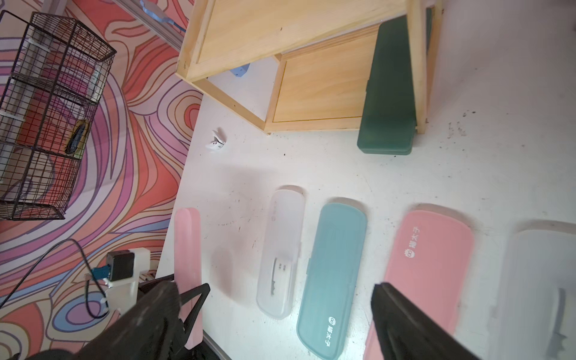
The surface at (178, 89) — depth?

The depth is 70.3 cm.

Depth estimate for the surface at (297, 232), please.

38.2 cm from the camera.

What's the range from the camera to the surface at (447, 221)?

Depth: 25.1 cm.

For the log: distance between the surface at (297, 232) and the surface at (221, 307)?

Close to 24.7 cm.

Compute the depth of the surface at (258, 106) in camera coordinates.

53.4 cm or so.

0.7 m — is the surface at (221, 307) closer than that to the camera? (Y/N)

Y

